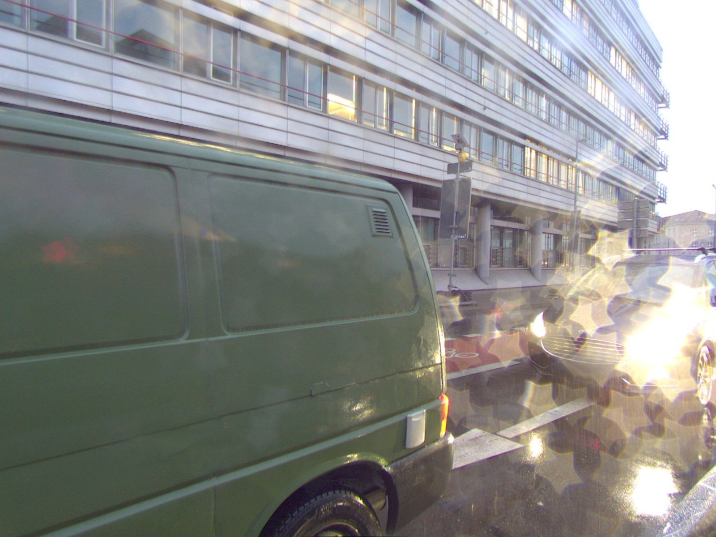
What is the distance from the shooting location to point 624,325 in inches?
192

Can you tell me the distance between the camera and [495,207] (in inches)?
918

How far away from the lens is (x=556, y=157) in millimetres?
25837

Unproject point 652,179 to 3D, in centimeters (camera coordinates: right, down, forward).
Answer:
(2700, -787, 4083)

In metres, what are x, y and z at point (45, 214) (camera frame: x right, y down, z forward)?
(-0.83, -0.14, 1.17)

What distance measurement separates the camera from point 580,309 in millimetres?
5406

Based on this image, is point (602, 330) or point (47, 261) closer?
point (47, 261)

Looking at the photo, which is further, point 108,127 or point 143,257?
point 108,127

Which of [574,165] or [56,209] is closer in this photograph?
[56,209]

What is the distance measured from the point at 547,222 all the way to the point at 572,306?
79.4 feet

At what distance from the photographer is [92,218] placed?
1135 mm

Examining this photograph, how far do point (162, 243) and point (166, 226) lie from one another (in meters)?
0.17

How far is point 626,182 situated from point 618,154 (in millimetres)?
2558

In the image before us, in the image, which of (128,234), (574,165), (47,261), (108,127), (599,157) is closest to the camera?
(47,261)

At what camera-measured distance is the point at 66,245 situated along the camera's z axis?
1087mm

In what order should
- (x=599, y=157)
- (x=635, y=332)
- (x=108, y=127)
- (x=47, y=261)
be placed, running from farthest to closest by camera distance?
1. (x=599, y=157)
2. (x=635, y=332)
3. (x=108, y=127)
4. (x=47, y=261)

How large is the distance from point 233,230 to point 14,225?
25.3 inches

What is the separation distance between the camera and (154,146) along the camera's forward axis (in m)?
1.31

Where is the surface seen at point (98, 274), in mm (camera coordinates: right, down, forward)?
(-707, 14, 1204)

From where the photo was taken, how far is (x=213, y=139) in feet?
5.04

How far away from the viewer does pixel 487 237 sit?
69.8 ft

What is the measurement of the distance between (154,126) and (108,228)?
1.41 feet

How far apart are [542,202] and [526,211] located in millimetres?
1447
